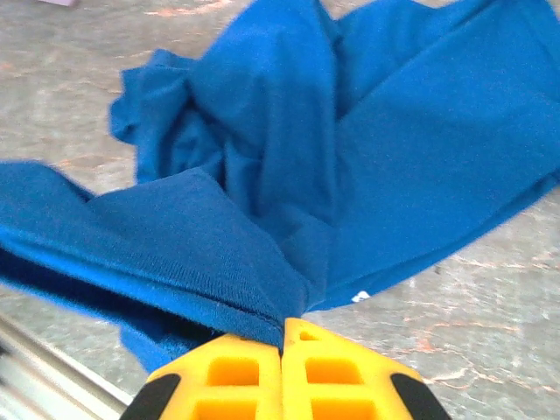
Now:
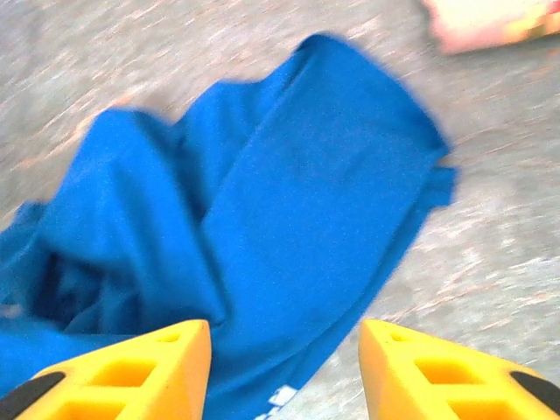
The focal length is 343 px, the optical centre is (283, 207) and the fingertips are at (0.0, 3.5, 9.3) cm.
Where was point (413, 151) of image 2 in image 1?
out of view
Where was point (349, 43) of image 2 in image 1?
out of view
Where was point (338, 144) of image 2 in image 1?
[495, 94]
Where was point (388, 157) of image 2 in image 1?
[542, 122]
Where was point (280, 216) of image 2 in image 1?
[415, 141]
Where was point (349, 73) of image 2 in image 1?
[532, 28]
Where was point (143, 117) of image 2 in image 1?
[317, 1]
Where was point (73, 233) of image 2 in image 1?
[219, 87]
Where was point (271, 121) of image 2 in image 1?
[437, 50]
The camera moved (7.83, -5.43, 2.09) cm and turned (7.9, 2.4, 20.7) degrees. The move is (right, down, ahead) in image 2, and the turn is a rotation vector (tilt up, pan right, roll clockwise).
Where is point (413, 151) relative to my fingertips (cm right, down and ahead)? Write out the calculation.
In image 1: out of view, so can't triangulate
Depth ≈ 25.0 cm
Right of the camera = (x − centre x) × depth ÷ focal length = (413 − 283) × 25.0 ÷ 343 = 9.5 cm
Down from the camera = (y − centre y) × depth ÷ focal length = (151 − 207) × 25.0 ÷ 343 = -4.1 cm
Offset = (right, down, depth) − fingertips = (9.5, -4.1, 25.0) − (0.0, 3.5, 9.3) = (9.5, -7.6, 15.7) cm
Would the fingertips close on that exact spot? no
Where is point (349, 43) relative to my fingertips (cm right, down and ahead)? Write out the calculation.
In image 1: out of view, so can't triangulate
Depth ≈ 28.6 cm
Right of the camera = (x − centre x) × depth ÷ focal length = (349 − 283) × 28.6 ÷ 343 = 5.5 cm
Down from the camera = (y − centre y) × depth ÷ focal length = (43 − 207) × 28.6 ÷ 343 = -13.7 cm
Offset = (right, down, depth) − fingertips = (5.5, -13.7, 28.6) − (0.0, 3.5, 9.3) = (5.5, -17.2, 19.3) cm
Would the fingertips close on that exact spot? no
